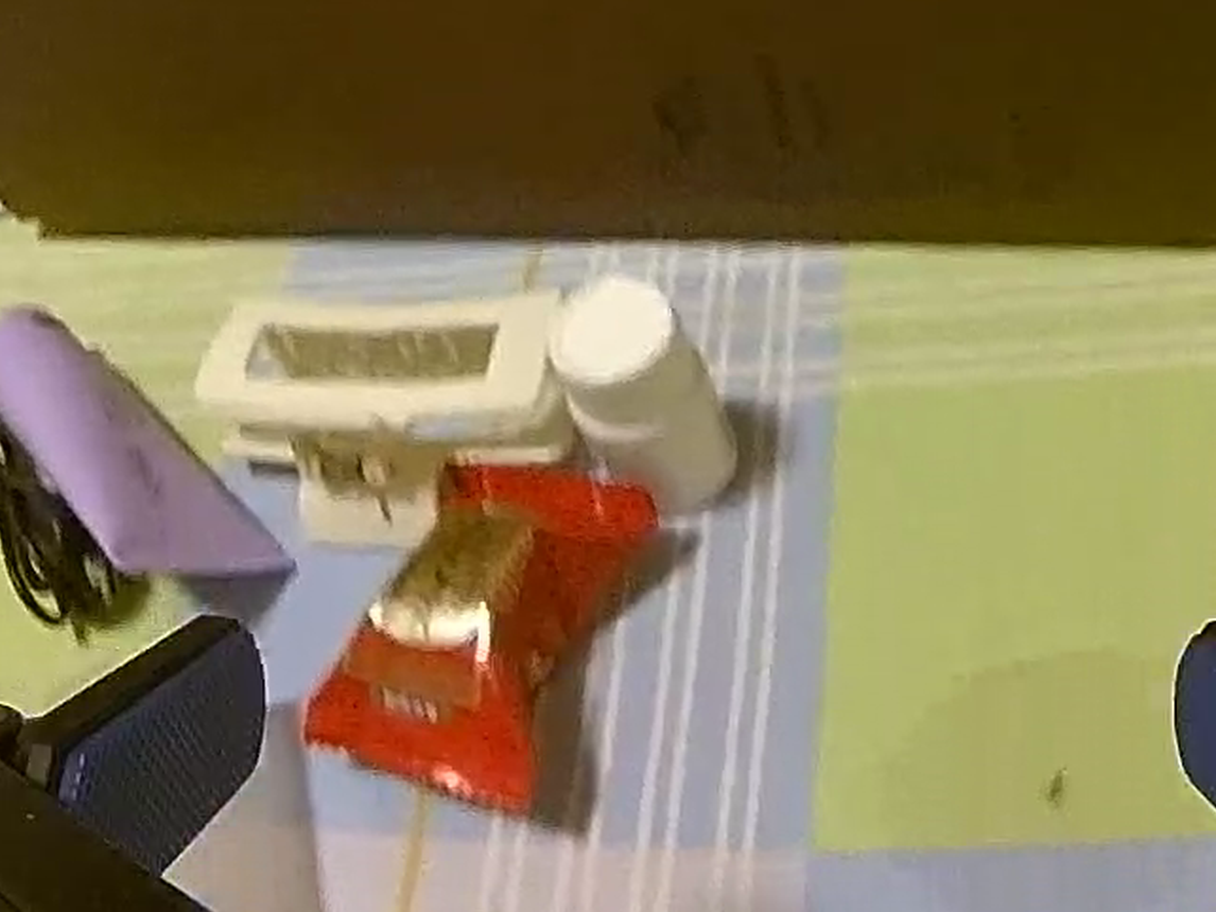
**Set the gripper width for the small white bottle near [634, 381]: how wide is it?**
2.6 cm

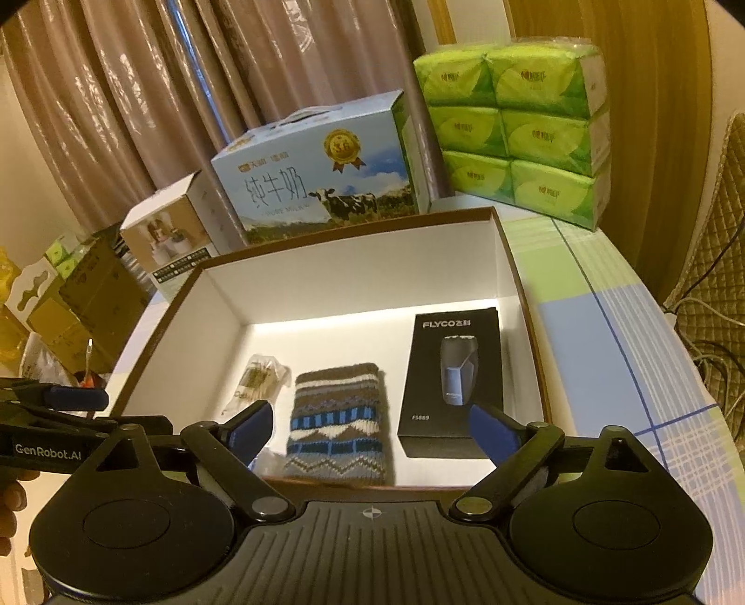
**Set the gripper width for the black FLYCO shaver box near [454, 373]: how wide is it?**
7.8 cm

